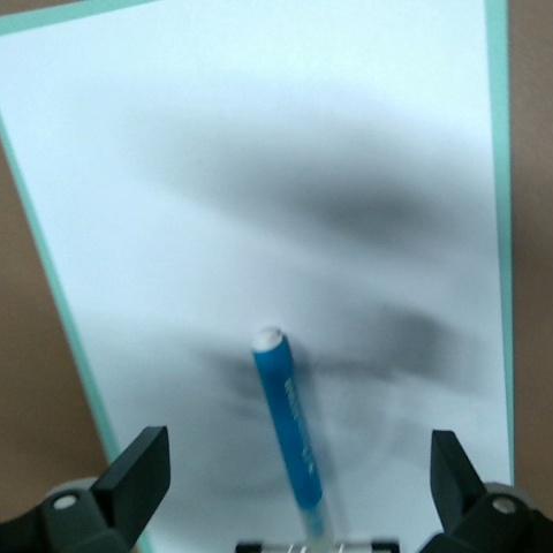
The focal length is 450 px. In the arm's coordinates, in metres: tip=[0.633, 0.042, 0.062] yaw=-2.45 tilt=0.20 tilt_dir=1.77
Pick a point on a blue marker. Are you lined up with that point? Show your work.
Blue marker: at (273, 357)
Spot straight below the gripper: (321, 364)
Error right in the picture ≈ -0.022 m
Error up in the picture ≈ 0.009 m
Picture right, in the arm's axes = (cos(yaw), sin(yaw)) = (cos(-2.45), sin(-2.45)) = (-0.770, -0.638)
Picture up, in the arm's axes = (-sin(yaw), cos(yaw)) = (0.638, -0.770)
Move = error right × picture right + error up × picture up = -0.022 × (-0.770, -0.638) + 0.009 × (0.638, -0.770) = (0.023, 0.007) m
New position = tip + move = (0.633, 0.042) + (0.023, 0.007) = (0.656, 0.049) m
Distance to move = √(0.023² + 0.007²) = 0.024 m
Lined up (within 0.02 m)? 0.024 ≥ 0.02, so no
